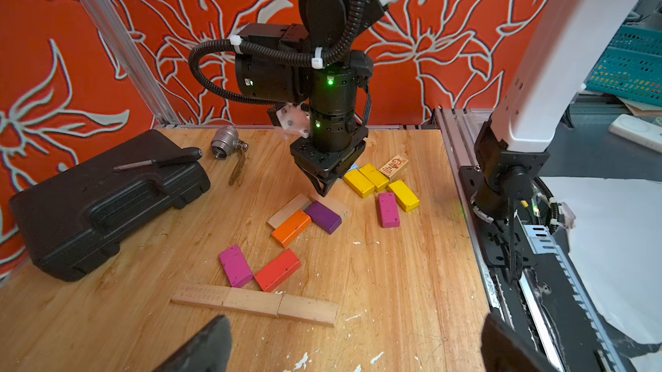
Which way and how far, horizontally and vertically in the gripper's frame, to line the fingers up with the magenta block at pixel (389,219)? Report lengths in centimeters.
right by 5.7, then down by 14.9

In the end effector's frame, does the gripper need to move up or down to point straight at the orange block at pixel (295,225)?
down

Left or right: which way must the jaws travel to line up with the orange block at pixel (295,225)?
left

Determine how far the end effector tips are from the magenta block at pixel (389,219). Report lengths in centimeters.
32.7

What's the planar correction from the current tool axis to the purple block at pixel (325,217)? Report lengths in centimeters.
left by 5.1, then down by 15.0

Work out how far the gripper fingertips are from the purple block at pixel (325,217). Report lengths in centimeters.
33.2

